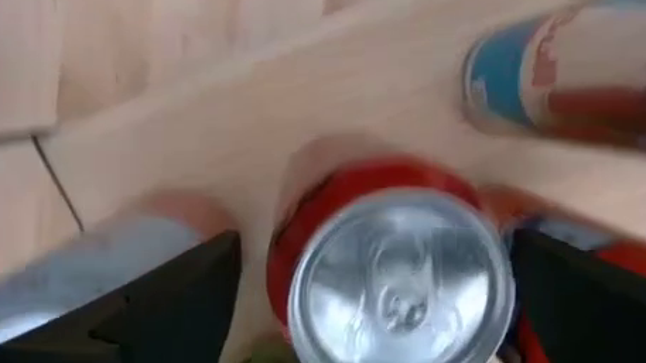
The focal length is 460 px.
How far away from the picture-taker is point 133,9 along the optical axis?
24.2 centimetres

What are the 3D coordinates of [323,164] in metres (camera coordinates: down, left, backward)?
(-0.008, 0.000, -0.223)

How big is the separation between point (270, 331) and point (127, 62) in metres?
0.161

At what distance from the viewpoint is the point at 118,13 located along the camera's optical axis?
0.242 metres

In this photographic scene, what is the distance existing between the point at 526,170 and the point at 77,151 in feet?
0.720

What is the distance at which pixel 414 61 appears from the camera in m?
0.216

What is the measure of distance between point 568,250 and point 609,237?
0.214 ft

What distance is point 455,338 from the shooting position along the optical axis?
9.5 cm

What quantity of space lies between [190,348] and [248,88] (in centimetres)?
15.4

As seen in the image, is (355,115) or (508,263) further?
(355,115)

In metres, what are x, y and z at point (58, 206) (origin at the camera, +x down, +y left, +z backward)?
(0.014, 0.147, -0.260)

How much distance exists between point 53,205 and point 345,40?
0.186 metres

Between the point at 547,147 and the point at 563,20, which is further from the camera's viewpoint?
the point at 547,147

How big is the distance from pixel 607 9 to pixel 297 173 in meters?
0.144

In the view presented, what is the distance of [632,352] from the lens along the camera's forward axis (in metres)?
0.067

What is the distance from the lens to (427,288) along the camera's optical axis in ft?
0.314

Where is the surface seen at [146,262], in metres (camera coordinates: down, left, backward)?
(0.024, 0.052, -0.136)

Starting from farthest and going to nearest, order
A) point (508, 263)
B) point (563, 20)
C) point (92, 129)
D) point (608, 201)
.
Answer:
point (608, 201)
point (92, 129)
point (563, 20)
point (508, 263)

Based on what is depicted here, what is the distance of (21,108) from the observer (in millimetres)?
248

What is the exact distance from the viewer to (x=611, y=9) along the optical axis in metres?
0.116

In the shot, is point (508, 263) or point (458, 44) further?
point (458, 44)

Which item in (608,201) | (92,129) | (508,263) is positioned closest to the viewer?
(508,263)

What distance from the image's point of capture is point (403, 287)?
0.096 meters
